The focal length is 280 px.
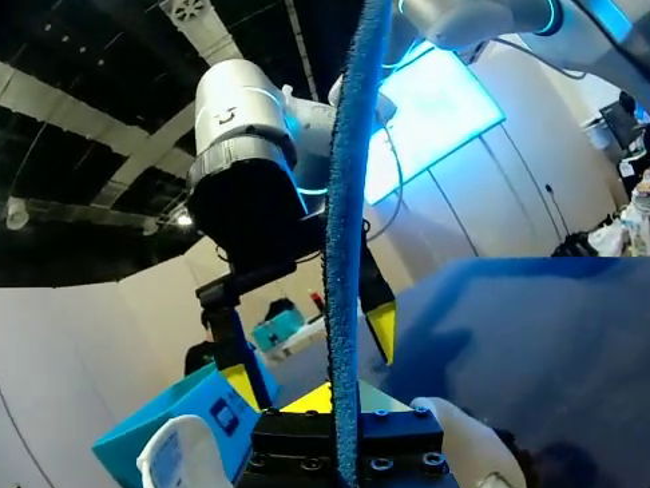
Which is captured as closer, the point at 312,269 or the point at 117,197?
the point at 312,269

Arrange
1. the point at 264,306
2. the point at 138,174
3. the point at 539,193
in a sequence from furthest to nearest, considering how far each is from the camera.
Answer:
the point at 138,174 → the point at 264,306 → the point at 539,193

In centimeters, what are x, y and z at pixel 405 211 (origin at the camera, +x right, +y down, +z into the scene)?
(59.4, -24.5, 203.2)

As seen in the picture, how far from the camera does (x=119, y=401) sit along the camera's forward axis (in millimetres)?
1399

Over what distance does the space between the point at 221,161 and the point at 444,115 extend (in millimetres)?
1579

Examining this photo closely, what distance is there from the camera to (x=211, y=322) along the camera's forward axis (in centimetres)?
18.8

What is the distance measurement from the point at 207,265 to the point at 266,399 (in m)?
2.71

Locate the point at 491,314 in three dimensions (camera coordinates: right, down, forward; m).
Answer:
(0.257, 0.105, 0.373)

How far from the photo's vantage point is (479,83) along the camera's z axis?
1183 mm

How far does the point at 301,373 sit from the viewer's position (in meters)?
0.65

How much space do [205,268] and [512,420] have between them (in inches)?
110.72

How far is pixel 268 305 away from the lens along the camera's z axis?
2451 mm

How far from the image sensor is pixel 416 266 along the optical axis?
2.02 meters

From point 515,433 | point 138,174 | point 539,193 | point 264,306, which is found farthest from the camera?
point 138,174

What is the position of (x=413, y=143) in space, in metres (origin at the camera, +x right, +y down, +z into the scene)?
(0.513, -0.606, 1.549)

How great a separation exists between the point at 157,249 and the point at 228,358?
21.695 ft

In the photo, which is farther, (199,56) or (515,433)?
(199,56)

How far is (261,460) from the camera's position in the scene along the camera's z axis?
6.1 cm

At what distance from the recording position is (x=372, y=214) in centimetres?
205.9

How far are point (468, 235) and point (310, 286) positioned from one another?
133.0cm

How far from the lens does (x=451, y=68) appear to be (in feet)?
4.02

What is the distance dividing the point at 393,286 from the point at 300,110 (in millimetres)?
1910

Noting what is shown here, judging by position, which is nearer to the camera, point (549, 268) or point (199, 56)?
point (549, 268)
